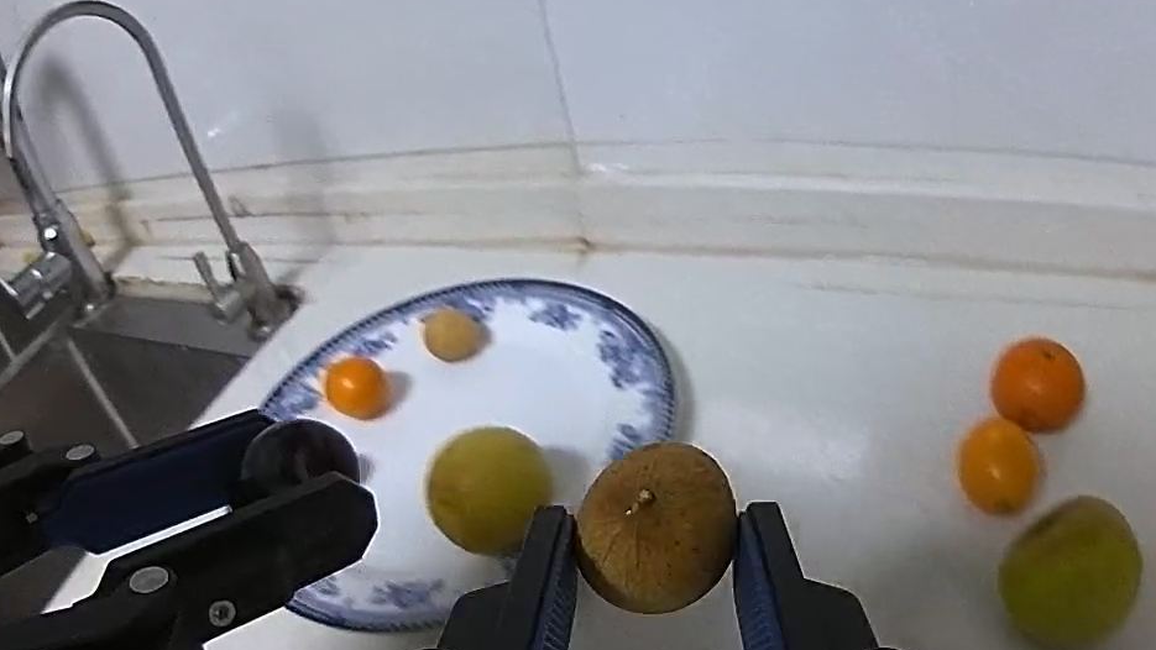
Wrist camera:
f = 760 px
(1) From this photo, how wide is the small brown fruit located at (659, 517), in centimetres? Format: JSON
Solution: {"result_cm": 2.4}
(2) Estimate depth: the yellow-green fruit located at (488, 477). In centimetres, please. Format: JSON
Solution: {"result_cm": 26.6}
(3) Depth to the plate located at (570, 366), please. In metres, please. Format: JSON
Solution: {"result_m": 0.367}
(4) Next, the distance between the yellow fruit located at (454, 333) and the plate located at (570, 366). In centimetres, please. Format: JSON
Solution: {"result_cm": 6.5}
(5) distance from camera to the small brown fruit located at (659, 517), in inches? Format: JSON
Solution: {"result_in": 4.3}
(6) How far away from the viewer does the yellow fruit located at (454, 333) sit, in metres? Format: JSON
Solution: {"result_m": 0.380}
